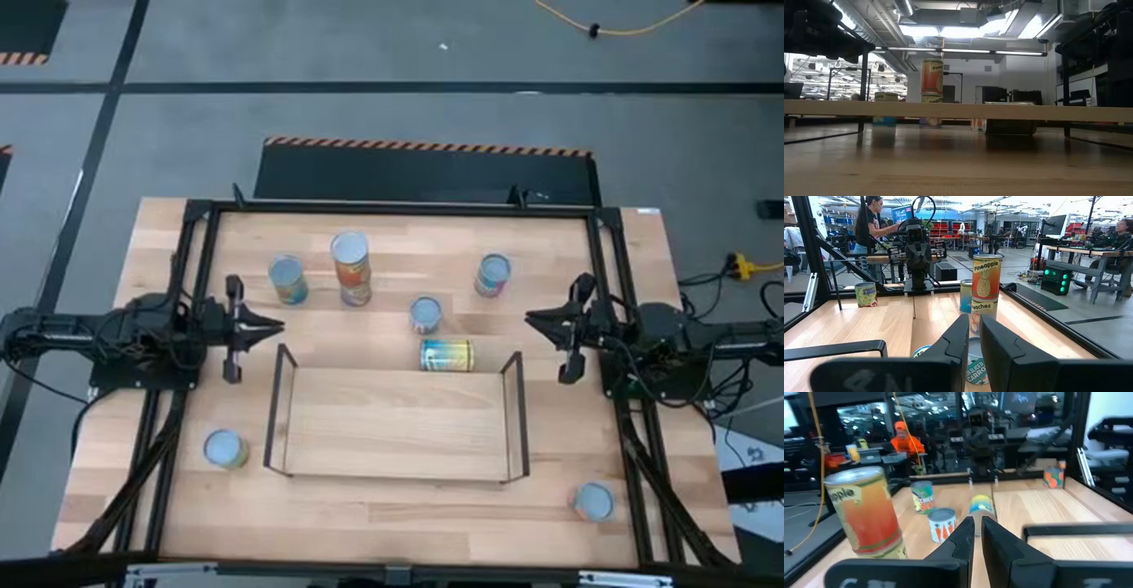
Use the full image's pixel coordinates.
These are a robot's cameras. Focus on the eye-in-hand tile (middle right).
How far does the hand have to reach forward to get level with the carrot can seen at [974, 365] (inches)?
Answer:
5.0in or so.
